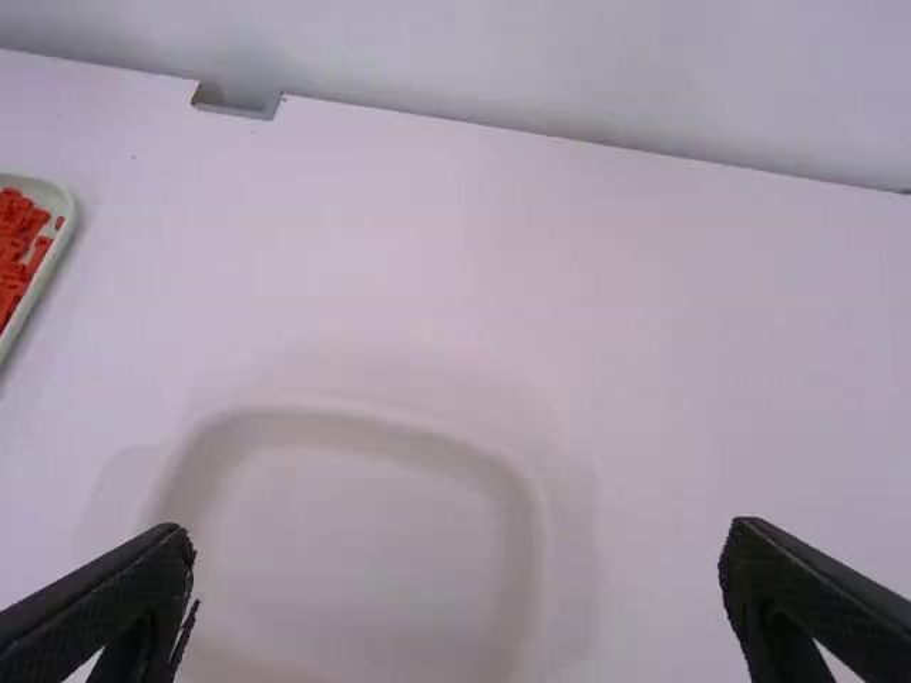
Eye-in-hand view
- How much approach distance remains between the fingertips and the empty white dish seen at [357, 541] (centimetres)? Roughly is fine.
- 15 cm ahead.
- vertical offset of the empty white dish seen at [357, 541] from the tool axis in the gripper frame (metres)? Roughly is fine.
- Move the gripper 0.15 m down.
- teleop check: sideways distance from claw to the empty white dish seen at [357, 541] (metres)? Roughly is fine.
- Something like 0.05 m left.
